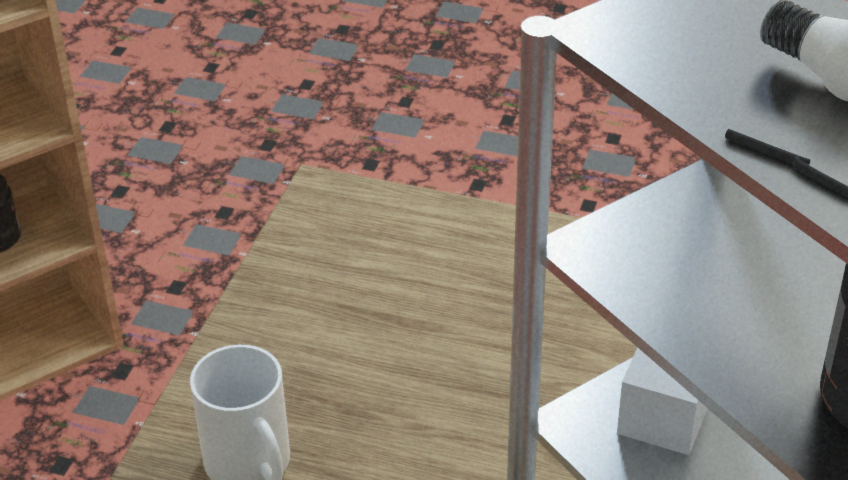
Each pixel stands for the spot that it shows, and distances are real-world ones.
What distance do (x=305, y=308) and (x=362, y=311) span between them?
60 millimetres

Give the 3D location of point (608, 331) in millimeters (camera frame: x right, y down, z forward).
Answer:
(188, 93, 1578)

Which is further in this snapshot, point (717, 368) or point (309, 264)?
point (309, 264)

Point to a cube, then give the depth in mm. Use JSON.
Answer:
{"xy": [657, 407], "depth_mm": 1011}

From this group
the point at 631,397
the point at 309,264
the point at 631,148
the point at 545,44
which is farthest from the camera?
the point at 631,148

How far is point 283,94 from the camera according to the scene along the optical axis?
3095 millimetres

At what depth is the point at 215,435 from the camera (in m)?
1.38

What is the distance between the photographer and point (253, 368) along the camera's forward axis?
1.43m

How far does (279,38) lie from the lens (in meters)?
3.25

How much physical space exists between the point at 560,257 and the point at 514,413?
0.484ft

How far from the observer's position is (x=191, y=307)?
8.632ft

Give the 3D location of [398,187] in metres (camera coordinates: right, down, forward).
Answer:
(-0.029, -0.060, 1.759)

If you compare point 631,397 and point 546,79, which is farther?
point 631,397

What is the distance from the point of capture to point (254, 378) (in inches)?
56.71

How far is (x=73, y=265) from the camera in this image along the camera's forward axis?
259.1cm

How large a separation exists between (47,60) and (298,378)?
2.961 ft

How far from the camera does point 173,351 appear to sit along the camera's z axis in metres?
2.55

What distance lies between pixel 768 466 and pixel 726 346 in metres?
0.17
